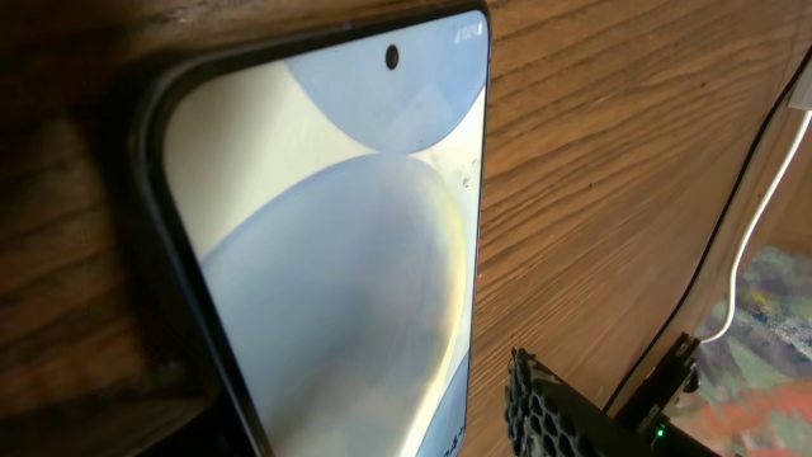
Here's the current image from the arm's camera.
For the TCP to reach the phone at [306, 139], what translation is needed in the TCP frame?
Left 0.016m; up 0.056m; back 0.004m.

